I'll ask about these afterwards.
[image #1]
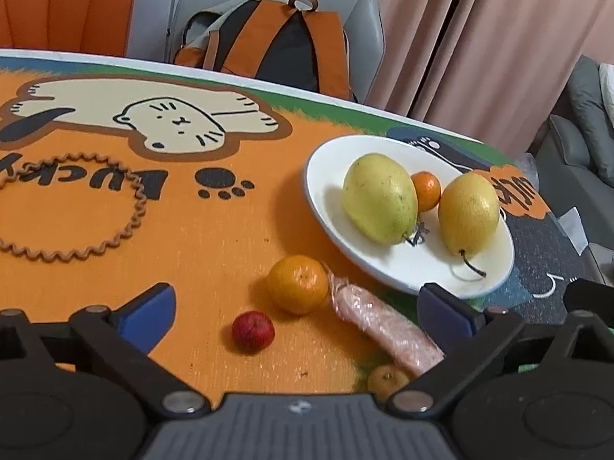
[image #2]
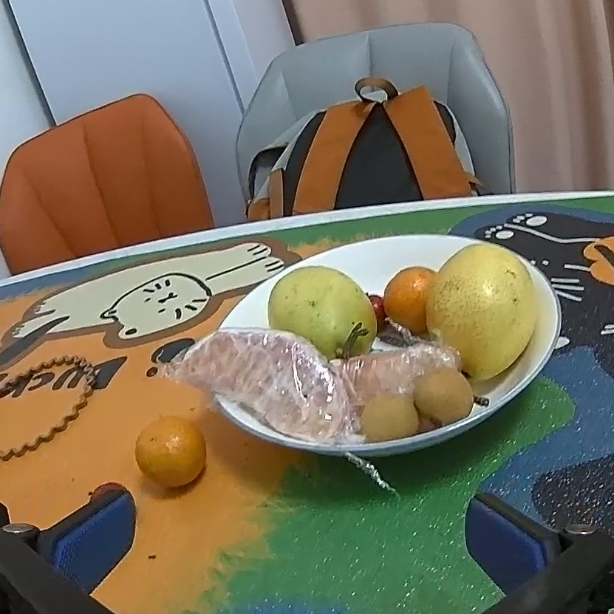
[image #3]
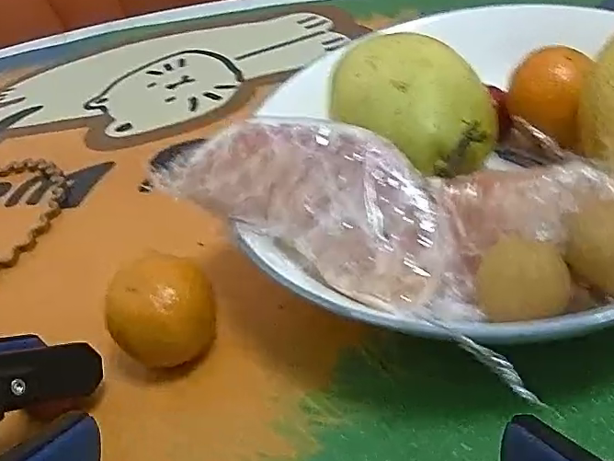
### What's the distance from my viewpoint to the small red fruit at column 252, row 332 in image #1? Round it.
9 in

